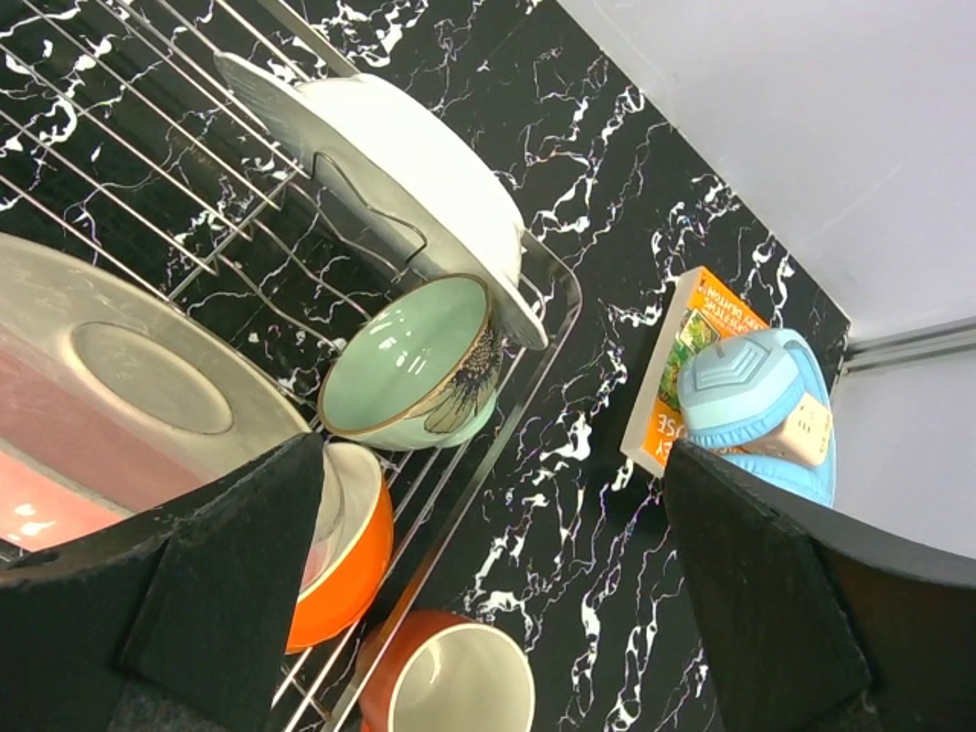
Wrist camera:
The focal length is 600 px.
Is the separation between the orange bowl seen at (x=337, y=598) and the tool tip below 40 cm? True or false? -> True.
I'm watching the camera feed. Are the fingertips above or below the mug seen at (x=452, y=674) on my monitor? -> Above.
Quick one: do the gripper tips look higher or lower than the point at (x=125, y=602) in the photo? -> Higher.
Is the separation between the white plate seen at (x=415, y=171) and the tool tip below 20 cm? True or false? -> True.
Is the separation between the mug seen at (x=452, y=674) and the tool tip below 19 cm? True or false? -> False.
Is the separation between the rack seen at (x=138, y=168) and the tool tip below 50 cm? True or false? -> True.
